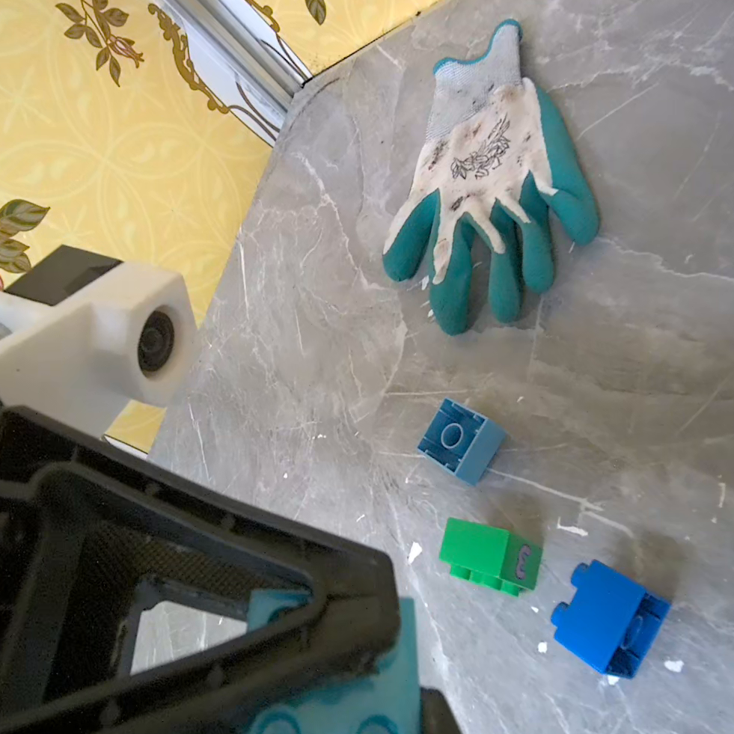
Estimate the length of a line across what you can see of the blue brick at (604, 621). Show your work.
Real span ≈ 3.1 cm
Edges: (583, 660), (629, 578)
Apparent span = sqrt((629 - 583)^2 + (660 - 578)^2) = 94 px
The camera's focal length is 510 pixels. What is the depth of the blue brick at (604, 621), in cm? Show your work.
Depth = focal length * real span / apparent span = 510 * 3.1 / 94 = 16.8 cm
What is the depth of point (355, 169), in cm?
45.9
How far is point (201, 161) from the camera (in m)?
0.600
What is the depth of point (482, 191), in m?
0.307
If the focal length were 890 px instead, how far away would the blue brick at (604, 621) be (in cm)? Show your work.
Depth = focal length * real span / apparent span = 890 * 3.1 / 94 = 29.4 cm
